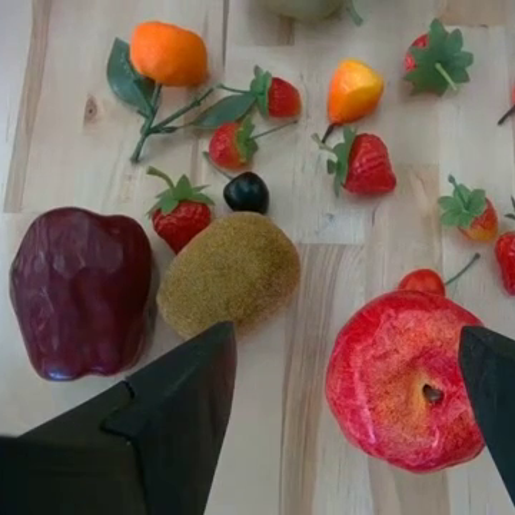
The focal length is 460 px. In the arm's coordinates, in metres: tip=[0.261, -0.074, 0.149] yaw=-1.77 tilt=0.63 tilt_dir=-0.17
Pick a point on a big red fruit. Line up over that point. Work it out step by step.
Big red fruit: at (402, 379)
Spot straight below the gripper: (335, 365)
Error right in the image ≈ 0.026 m
Error up in the image ≈ -0.007 m
Image right, in the arm's axes = (cos(yaw), sin(yaw)) = (cos(-1.77), sin(-1.77)) = (-0.198, -0.980)
Image up, in the arm's axes = (-sin(yaw), cos(yaw)) = (0.980, -0.198)
Move = error right × image right + error up × image up = 0.026 × (-0.198, -0.980) + (-0.007) × (0.980, -0.198) = (-0.012, -0.024) m
Goal = tip + move = (0.261, -0.074) + (-0.012, -0.024) = (0.249, -0.098) m
Distance to move = √((-0.012)² + (-0.024)²) = 0.027 m
Already lined up (within 0.02 m)? 0.027 ≥ 0.02, so no
